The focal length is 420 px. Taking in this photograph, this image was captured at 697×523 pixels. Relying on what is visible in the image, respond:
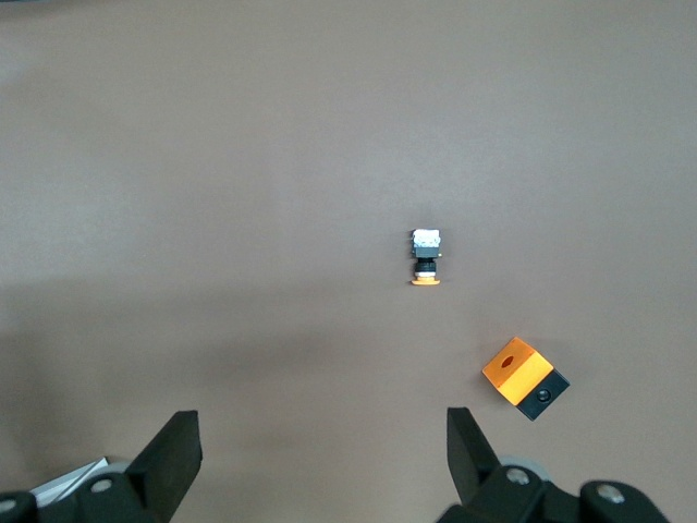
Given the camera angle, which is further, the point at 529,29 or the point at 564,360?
the point at 564,360

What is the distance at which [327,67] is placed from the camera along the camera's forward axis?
57.6 cm

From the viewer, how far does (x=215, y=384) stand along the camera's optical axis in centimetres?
62.8

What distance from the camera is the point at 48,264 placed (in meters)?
0.617

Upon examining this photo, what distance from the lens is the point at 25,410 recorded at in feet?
2.100

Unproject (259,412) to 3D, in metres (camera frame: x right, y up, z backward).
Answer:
(-0.137, -0.224, -0.631)

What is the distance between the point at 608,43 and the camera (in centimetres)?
56.3

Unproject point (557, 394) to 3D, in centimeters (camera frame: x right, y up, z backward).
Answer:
(26.4, -16.9, -53.6)

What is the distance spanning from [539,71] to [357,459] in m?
0.613

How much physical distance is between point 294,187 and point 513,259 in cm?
32.6

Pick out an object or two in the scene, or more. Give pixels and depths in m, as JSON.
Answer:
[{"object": "yellow-orange-capped button", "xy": [427, 259], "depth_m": 0.578}]

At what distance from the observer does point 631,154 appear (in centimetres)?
57.7

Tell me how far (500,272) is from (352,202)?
0.765 feet

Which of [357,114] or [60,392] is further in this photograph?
[60,392]

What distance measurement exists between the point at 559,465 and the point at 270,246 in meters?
0.539

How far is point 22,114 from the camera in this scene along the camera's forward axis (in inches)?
23.49

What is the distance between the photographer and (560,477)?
628 millimetres

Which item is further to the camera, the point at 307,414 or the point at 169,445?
the point at 307,414
